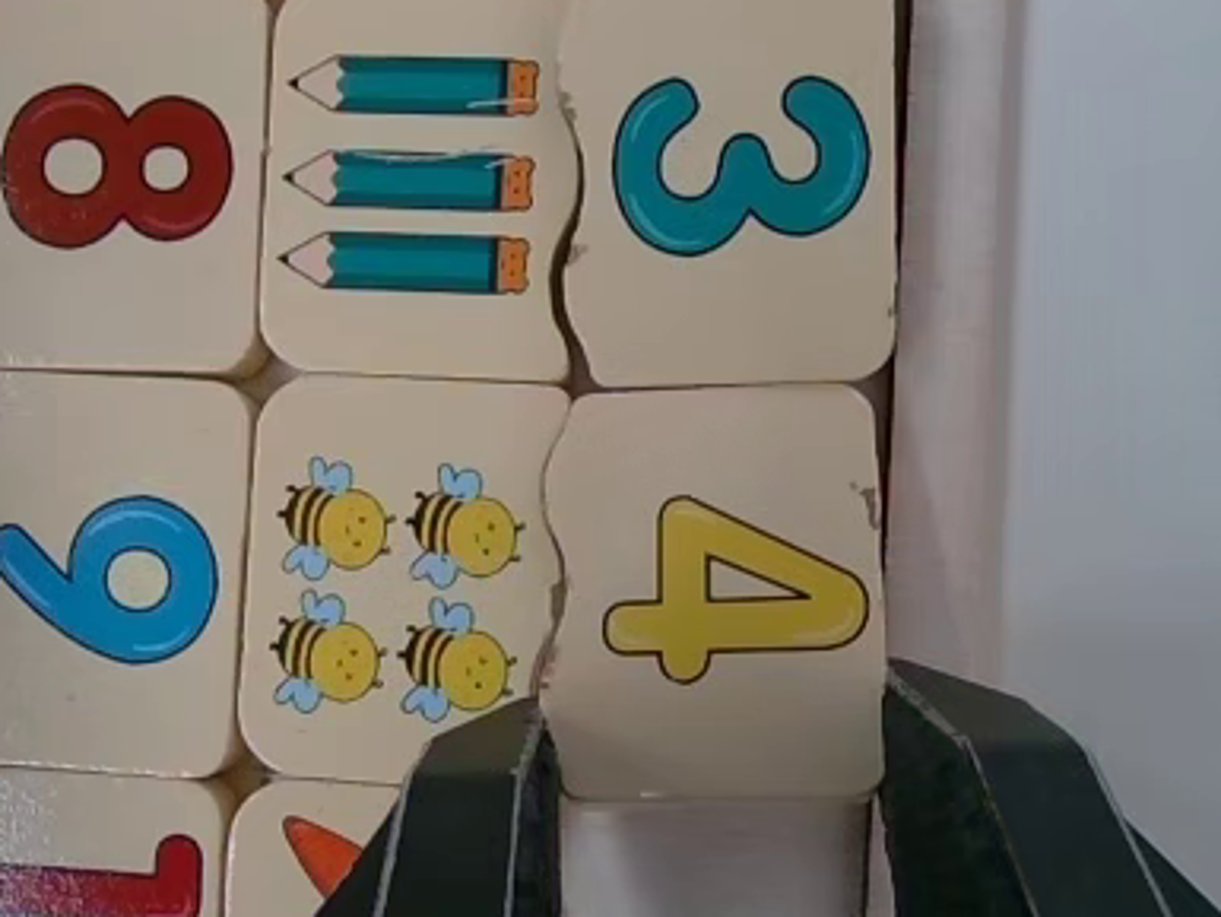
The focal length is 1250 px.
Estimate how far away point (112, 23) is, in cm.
10.8
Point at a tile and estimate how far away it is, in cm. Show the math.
Location: (727, 71)
Edge pixels: (589, 164), (897, 159)
Size in the image = sqrt((897 - 589)^2 + (164 - 159)^2) = 308 px
Real size: about 2.5 cm
Distance = focal length * real size / size in the image = 1250 * 2.5 / 308 = 10.1 cm
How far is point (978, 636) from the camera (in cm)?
10.5
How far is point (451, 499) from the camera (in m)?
0.11
